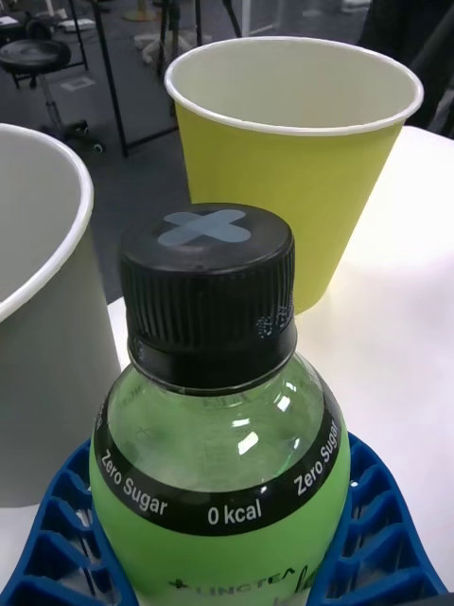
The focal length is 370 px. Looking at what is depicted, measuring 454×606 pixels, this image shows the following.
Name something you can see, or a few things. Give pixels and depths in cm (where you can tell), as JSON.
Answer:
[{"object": "bottle", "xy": [217, 455]}, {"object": "green bin", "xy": [284, 180], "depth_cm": 27.3}, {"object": "gray bin", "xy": [38, 379], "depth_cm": 19.0}]

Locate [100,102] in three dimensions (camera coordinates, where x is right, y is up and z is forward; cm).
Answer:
(-84.1, 136.0, 248.0)

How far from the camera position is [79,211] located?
0.182 m

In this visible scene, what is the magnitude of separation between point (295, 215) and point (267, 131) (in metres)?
0.079

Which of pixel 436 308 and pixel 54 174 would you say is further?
pixel 436 308

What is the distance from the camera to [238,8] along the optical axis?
117.33 inches

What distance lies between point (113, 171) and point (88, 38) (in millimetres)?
2071

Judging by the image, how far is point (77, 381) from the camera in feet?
0.738

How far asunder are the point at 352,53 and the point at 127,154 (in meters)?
1.904

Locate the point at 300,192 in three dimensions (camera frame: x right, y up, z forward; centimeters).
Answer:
(5.7, 8.5, 28.2)

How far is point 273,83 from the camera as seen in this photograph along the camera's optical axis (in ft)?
1.276

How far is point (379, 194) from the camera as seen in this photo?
0.594 metres

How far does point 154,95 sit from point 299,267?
2.621 metres

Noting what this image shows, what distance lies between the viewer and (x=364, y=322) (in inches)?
16.84

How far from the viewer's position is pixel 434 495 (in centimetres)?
31.0

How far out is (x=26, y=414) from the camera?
20.1 cm

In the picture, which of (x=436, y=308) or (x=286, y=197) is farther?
(x=436, y=308)

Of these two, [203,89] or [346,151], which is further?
[203,89]
